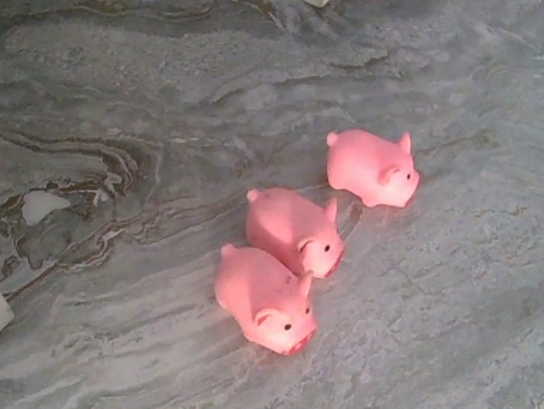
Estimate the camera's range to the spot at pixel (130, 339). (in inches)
It's about 8.8 in away.
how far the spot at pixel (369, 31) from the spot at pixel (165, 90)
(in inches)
Roughly 5.6 in in a straight line.
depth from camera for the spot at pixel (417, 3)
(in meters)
Looks like 0.395 m.
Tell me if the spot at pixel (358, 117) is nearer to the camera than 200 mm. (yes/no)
No
